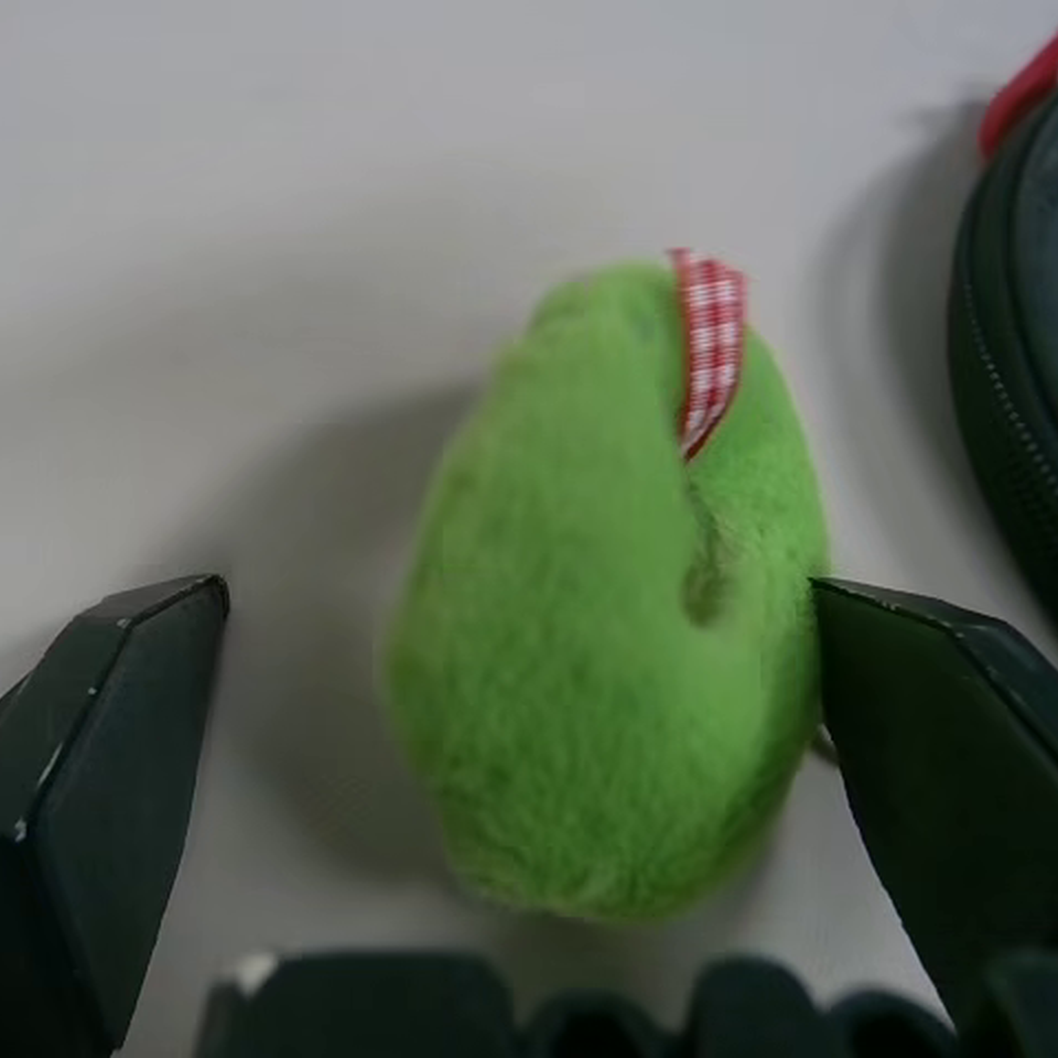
(1) The fuzzy green pull tag — how long is it?
A: 0.036 meters
B: 0.067 meters
Solution: B
(2) Say the depth of the fuzzy green pull tag.
A: 0.040 meters
B: 0.072 meters
Solution: B
